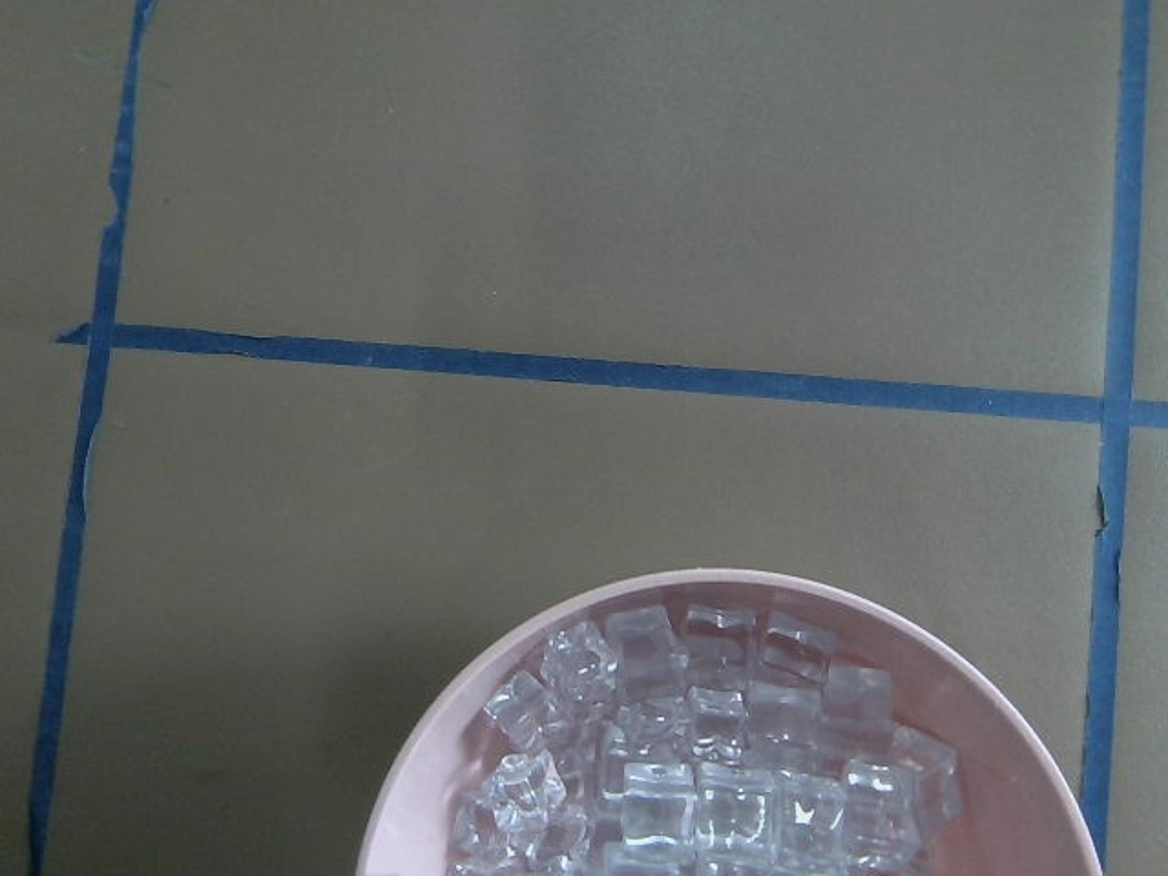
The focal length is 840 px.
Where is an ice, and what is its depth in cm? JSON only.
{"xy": [716, 710], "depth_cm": 27.4}
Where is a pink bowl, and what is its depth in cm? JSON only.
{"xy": [1019, 825], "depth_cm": 24.5}
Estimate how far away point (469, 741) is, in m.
0.277
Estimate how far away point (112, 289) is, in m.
0.352
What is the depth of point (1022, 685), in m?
0.315
